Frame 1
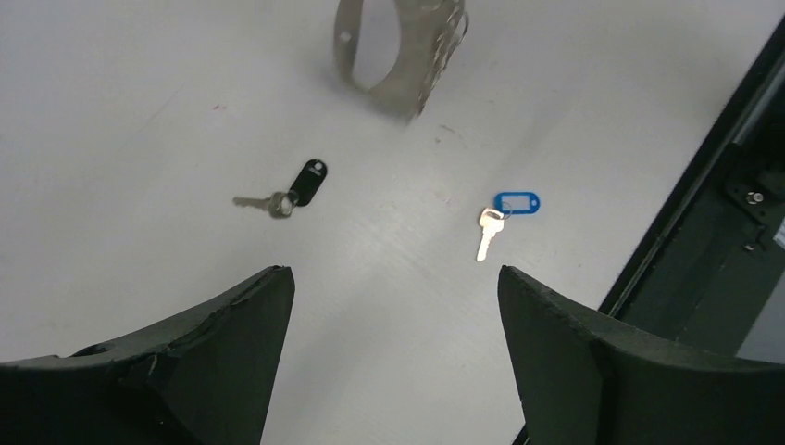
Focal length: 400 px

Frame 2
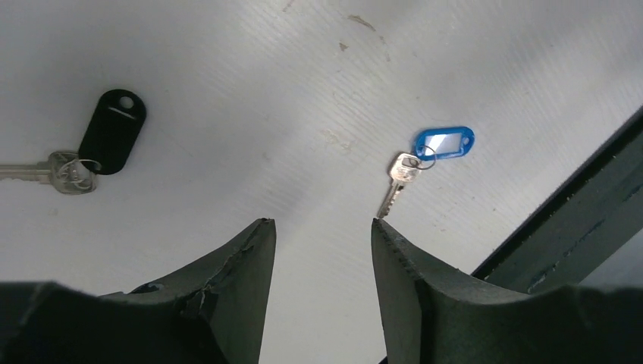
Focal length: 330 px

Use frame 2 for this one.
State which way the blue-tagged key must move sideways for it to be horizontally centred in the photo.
left
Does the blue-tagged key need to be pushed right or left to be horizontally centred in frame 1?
left
